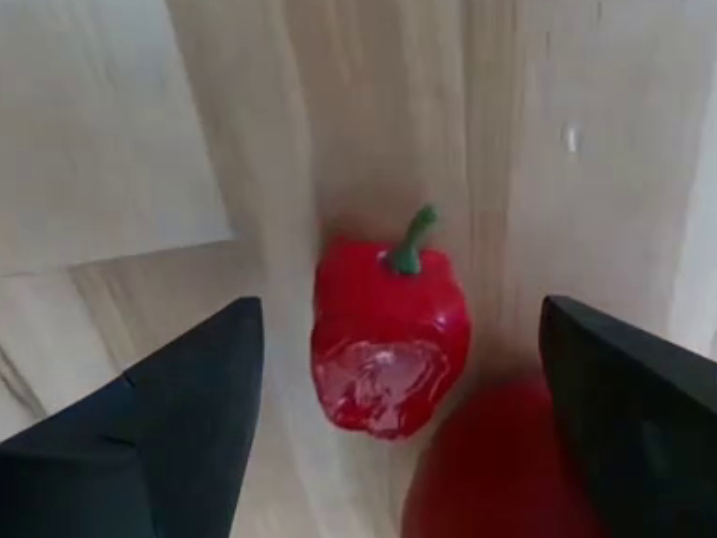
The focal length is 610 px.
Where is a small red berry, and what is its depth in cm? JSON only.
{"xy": [388, 339], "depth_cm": 10.2}
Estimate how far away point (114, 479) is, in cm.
5.2
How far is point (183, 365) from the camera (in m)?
0.076
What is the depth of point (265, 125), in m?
0.102
